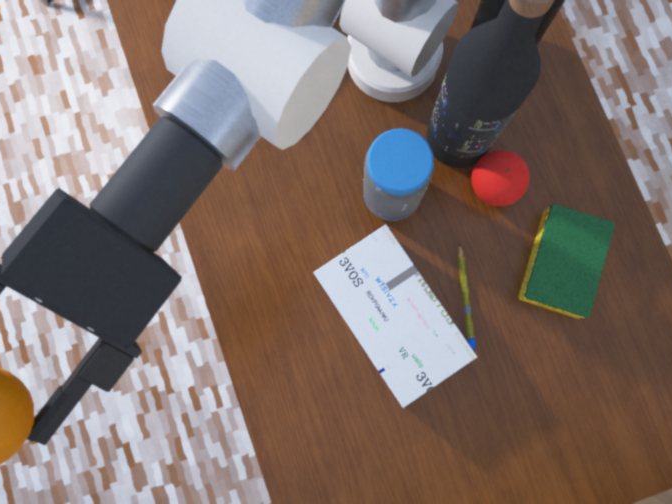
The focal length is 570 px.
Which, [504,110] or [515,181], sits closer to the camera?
[504,110]

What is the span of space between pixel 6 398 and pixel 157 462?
3.738 ft

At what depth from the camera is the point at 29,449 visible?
54.37 inches

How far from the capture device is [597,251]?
0.619 meters

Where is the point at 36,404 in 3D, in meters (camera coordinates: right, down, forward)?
(-0.723, 0.368, 1.395)

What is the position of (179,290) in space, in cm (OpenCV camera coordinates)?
(-38.6, 9.5, 142.1)

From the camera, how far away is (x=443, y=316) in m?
0.598

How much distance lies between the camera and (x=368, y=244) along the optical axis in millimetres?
611

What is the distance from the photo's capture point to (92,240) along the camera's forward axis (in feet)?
1.090

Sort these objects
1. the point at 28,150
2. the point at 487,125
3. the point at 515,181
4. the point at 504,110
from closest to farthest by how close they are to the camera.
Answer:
the point at 504,110 < the point at 487,125 < the point at 515,181 < the point at 28,150

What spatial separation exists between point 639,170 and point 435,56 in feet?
3.292

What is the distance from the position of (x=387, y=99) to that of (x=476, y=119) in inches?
6.95

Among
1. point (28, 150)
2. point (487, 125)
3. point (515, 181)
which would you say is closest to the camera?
point (487, 125)

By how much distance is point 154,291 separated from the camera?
35.6 cm

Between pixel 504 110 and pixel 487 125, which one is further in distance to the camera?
pixel 487 125

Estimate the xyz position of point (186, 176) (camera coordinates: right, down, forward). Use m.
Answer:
(-0.092, -0.046, 0.353)

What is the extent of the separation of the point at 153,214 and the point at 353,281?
29.4cm

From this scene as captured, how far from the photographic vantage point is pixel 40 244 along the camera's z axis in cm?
32.0

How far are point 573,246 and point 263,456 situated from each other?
41.0 centimetres

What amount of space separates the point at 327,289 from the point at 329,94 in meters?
0.251

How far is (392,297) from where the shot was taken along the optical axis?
0.603 meters

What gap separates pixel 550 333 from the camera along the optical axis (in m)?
0.638
